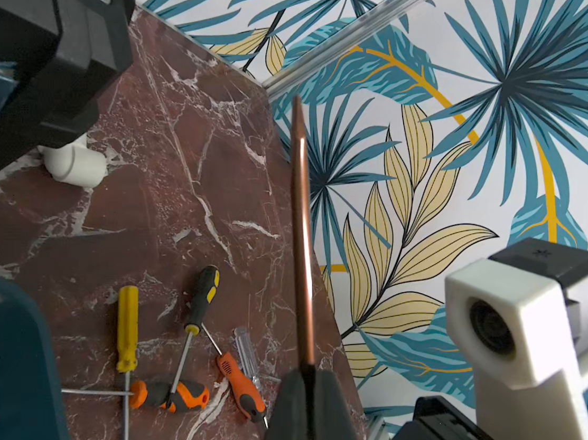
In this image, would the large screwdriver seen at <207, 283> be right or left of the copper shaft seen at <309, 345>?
left

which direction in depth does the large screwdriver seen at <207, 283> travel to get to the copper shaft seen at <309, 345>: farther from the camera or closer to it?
closer

